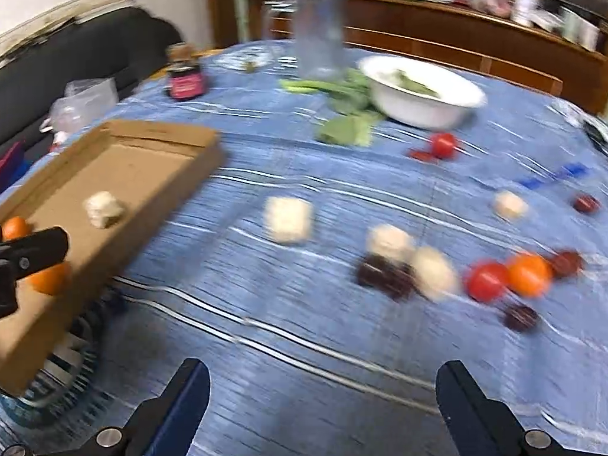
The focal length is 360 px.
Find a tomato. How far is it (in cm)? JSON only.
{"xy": [486, 281], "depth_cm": 22.4}
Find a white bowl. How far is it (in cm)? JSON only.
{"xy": [420, 110], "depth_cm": 36.4}
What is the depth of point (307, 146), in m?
0.353
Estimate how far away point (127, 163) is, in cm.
36.9
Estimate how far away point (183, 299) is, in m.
0.243
